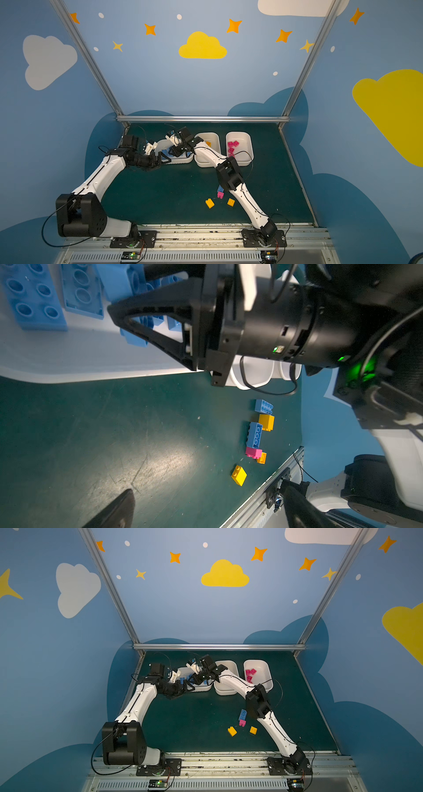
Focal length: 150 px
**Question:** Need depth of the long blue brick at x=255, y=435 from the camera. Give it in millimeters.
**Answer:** ~392 millimetres

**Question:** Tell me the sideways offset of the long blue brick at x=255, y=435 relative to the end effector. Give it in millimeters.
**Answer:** 126 millimetres to the right

